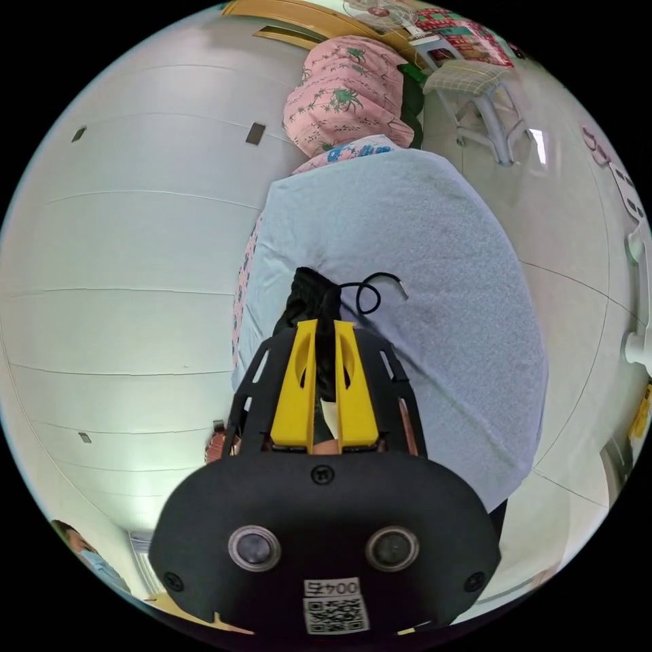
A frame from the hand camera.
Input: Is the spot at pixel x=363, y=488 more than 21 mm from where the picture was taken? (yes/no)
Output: Yes
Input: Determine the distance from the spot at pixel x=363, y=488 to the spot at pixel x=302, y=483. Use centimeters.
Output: Approximately 1.7 cm
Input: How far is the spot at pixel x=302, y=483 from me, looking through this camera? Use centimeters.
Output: Approximately 4.3 cm
